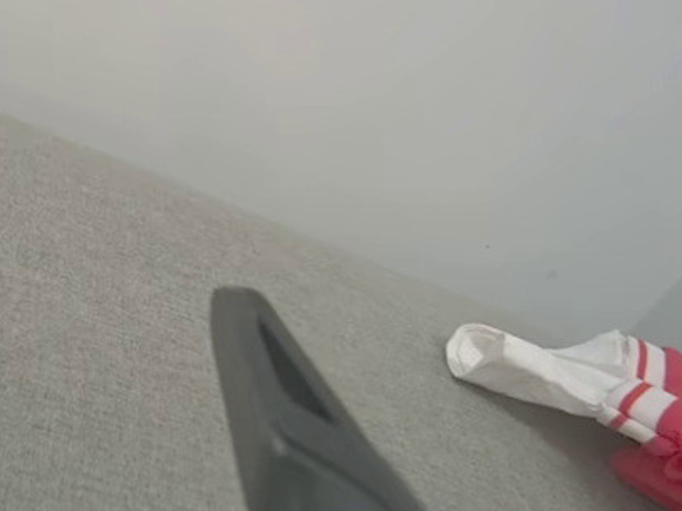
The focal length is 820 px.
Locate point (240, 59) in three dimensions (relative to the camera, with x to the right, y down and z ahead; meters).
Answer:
(-0.064, -0.134, 0.560)

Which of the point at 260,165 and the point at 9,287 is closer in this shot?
the point at 9,287

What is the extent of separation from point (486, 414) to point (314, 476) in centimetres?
27.6

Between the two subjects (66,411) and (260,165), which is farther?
(260,165)

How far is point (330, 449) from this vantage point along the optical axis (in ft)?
0.274

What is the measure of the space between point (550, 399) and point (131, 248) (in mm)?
172

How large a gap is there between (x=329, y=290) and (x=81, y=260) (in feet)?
0.379

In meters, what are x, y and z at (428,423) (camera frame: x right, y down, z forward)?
(0.029, 0.060, 0.324)

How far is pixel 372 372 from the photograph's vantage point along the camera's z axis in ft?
1.093

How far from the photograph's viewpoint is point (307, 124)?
0.606 meters

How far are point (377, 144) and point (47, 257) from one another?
14.94 inches

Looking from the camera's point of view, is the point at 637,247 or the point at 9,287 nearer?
the point at 9,287

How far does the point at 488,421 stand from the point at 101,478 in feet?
0.550

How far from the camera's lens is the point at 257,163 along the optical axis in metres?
0.608

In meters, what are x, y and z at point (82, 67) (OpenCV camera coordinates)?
(-0.166, -0.126, 0.523)

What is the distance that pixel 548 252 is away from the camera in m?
0.741

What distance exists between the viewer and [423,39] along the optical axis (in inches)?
23.49

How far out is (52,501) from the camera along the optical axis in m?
0.212

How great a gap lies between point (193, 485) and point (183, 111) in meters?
0.369

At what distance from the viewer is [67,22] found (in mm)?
502

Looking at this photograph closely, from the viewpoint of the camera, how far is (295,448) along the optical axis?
3.29 inches
